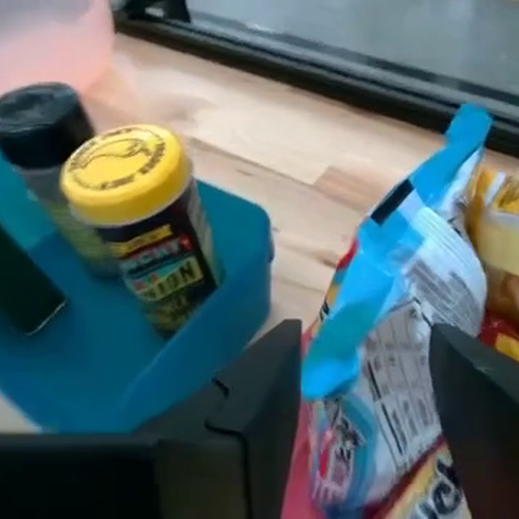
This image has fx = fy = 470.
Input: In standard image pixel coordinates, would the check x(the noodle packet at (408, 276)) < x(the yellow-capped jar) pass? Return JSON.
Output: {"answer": "no"}
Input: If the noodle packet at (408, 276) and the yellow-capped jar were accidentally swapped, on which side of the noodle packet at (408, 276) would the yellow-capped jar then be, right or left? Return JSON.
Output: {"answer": "right"}
